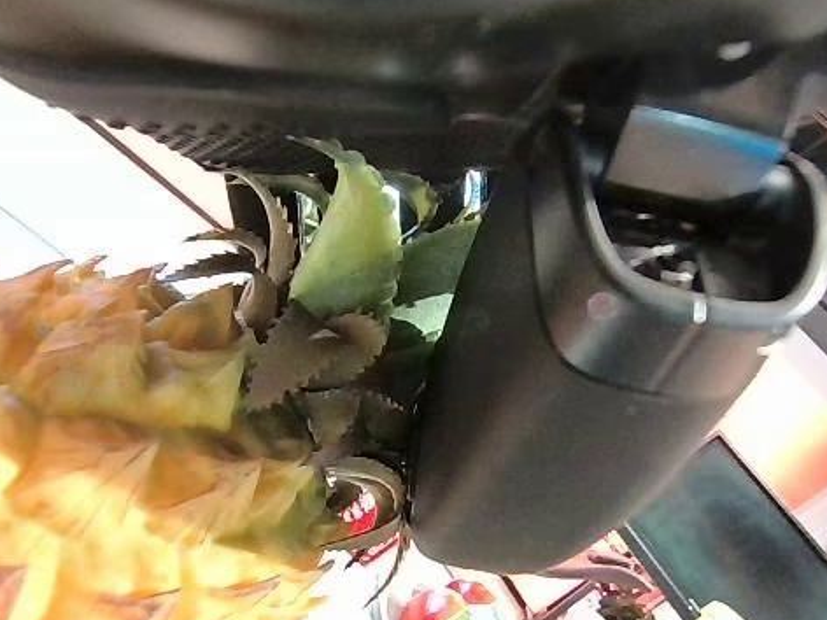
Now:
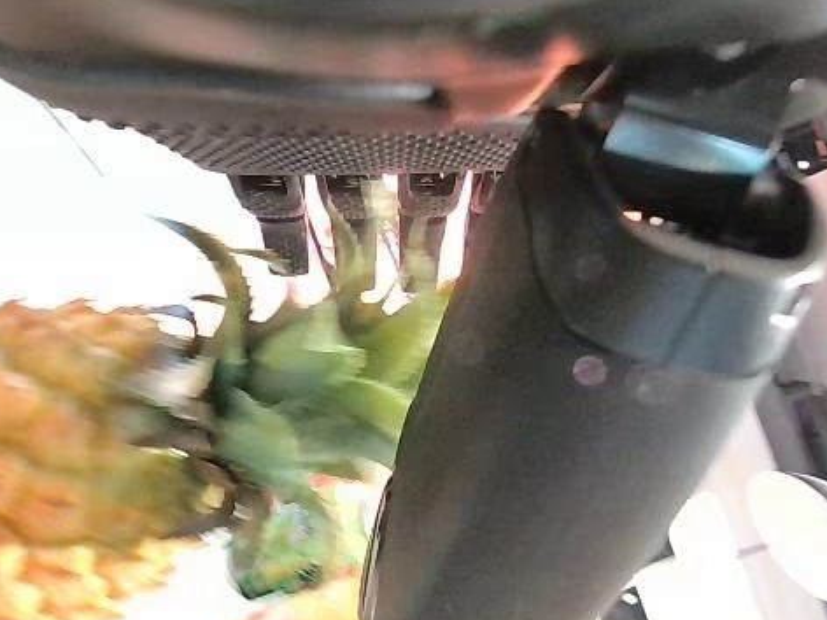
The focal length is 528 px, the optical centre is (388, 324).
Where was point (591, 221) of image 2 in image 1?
on the gripper
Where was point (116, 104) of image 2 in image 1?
on the gripper
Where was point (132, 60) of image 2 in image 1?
on the gripper
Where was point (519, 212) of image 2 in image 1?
on the gripper
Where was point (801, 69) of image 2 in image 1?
on the gripper
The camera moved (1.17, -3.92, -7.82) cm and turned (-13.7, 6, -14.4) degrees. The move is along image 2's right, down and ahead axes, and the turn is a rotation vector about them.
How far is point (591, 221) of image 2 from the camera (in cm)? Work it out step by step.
In image 1: it moves with the camera, so can't triangulate
Depth by eye ~ 5.1 cm
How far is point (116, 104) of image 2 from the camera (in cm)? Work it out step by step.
In image 1: it moves with the camera, so can't triangulate
Depth by eye ~ 5.6 cm
